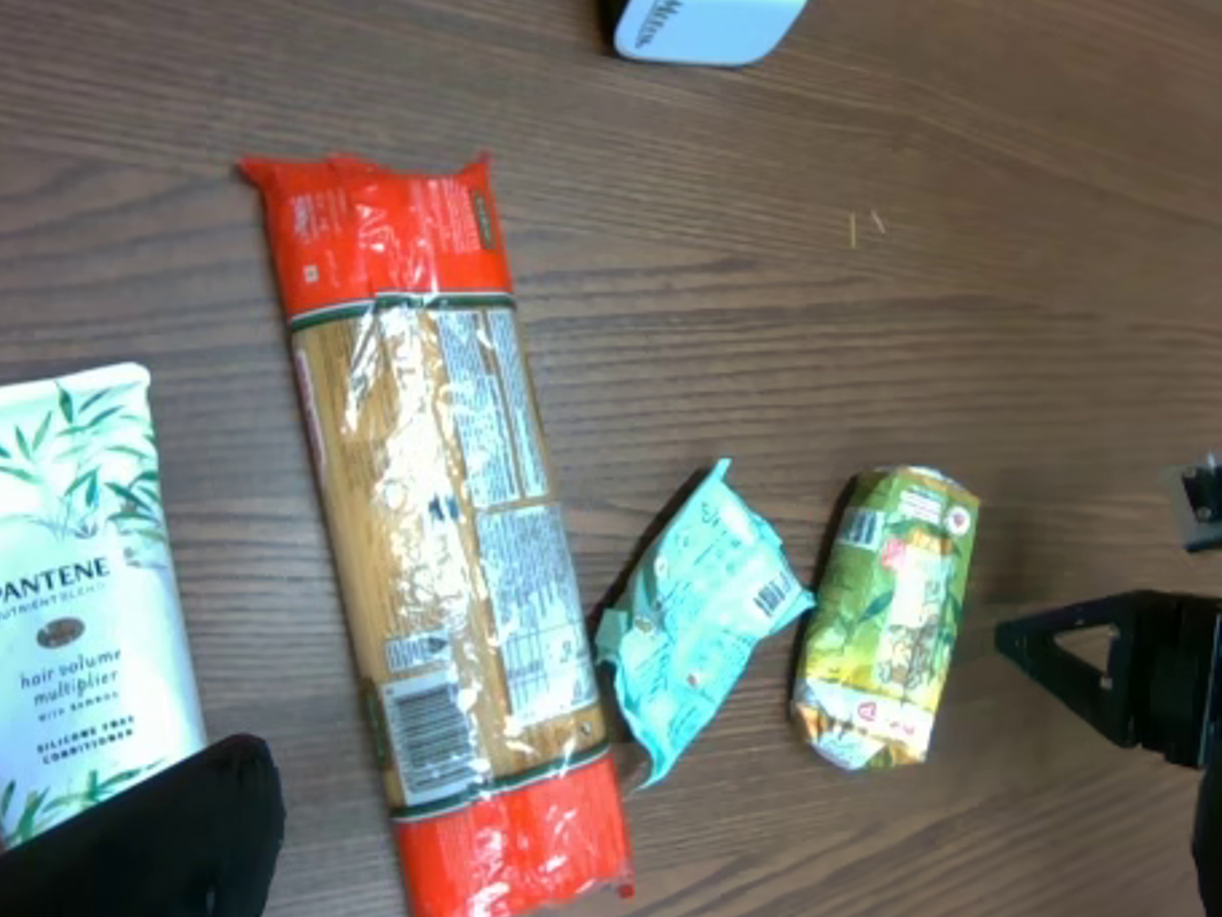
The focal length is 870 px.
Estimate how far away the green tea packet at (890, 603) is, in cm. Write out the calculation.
Real size ≈ 14.3 cm
Endpoints: (847, 768), (926, 470)
Size in pixels = sqrt((926 - 847)^2 + (768 - 470)^2) = 308 px
Depth = focal length * real size / size in pixels = 870 * 14.3 / 308 = 40.4 cm
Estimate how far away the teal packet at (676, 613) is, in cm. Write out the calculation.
Real size ≈ 6.4 cm
Endpoints: (631, 574), (740, 669)
Size in pixels = sqrt((740 - 631)^2 + (669 - 574)^2) = 145 px
Depth = focal length * real size / size in pixels = 870 * 6.4 / 145 = 38.4 cm
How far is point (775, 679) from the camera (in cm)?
41.5
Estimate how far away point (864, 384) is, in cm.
46.2
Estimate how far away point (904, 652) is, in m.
0.393
